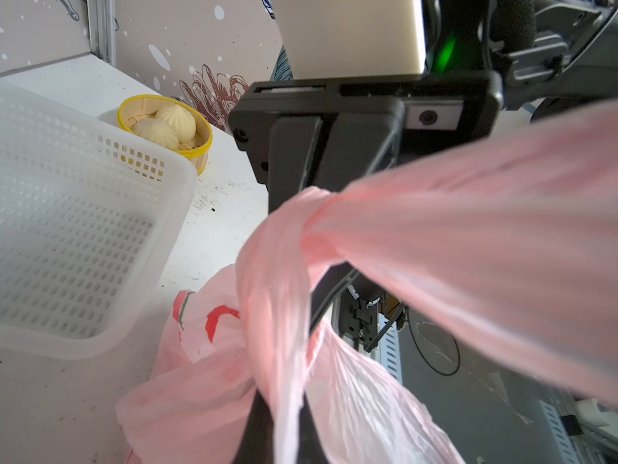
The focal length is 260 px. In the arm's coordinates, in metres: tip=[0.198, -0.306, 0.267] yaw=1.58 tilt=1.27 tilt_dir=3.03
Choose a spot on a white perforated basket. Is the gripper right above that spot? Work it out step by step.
White perforated basket: pixel (48, 203)
Spot straight below the gripper: (181, 457)
Error right in the image ≈ -0.242 m
Error up in the image ≈ 0.240 m
Image right, in the arm's axes = (cos(yaw), sin(yaw)) = (cos(1.58), sin(1.58)) = (-0.009, 1.000)
Image up, in the arm's axes = (-sin(yaw), cos(yaw)) = (-1.000, -0.009)
Move = error right · image right + error up · image up = -0.242 · (-0.009, 1.000) + 0.240 · (-1.000, -0.009) = (-0.238, -0.244) m
Goal = tip + move = (0.198, -0.306) + (-0.238, -0.244) = (-0.040, -0.550) m
Distance to move = √((-0.238)² + (-0.244)²) = 0.341 m
Lined up (within 0.02 m)? 0.341 ≥ 0.02, so no
